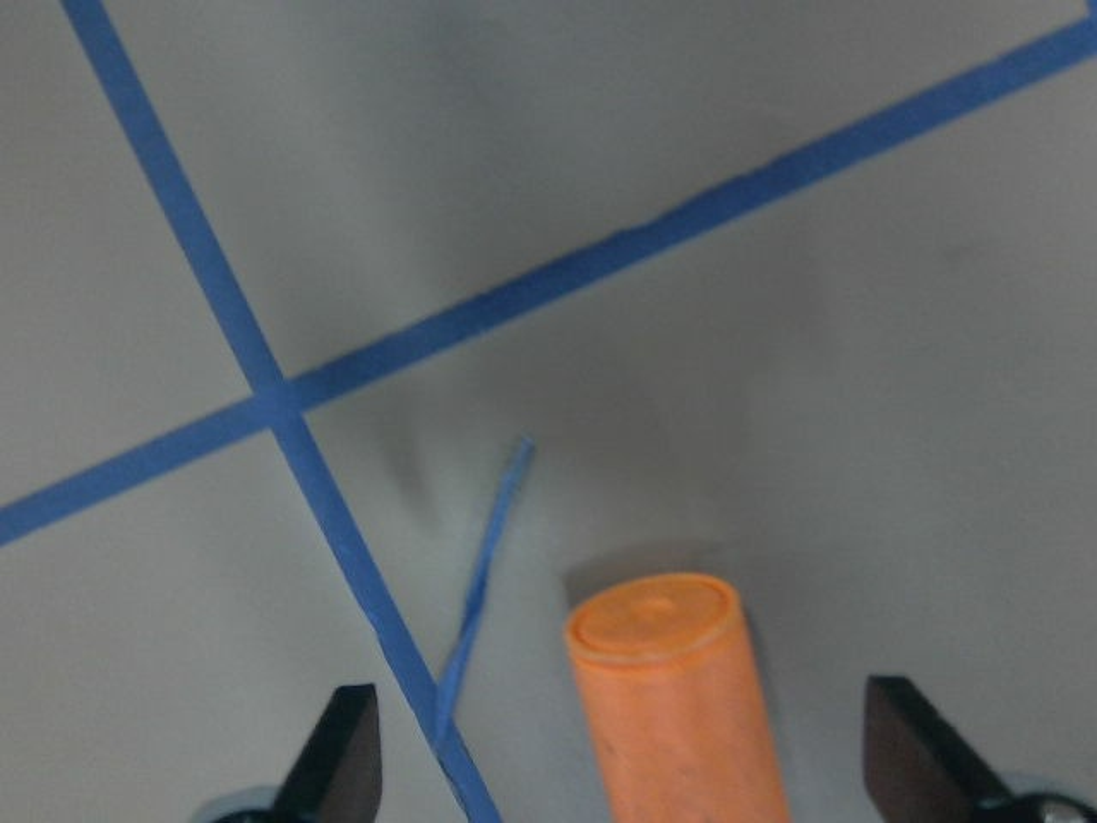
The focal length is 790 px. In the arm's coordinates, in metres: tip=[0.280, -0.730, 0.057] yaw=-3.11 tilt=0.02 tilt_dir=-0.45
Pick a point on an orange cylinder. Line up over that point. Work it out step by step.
Orange cylinder: at (677, 702)
Going straight down, the gripper lands at: (608, 640)
Offset right in the picture ≈ 0.016 m
Offset up in the picture ≈ -0.012 m
Picture right, in the arm's axes = (cos(yaw), sin(yaw)) = (cos(-3.11), sin(-3.11)) = (-1.000, -0.032)
Picture up, in the arm's axes = (-sin(yaw), cos(yaw)) = (0.032, -1.000)
Move = offset right * picture right + offset up * picture up = 0.016 * (-1.000, -0.032) + (-0.012) * (0.032, -1.000) = (-0.016, 0.011) m
Goal = tip + move = (0.280, -0.730) + (-0.016, 0.011) = (0.264, -0.719) m
Length of the move = sqrt((-0.016)^2 + 0.011^2) = 0.019 m
Already lined up (within 0.02 m)? 0.019 < 0.02, so yes
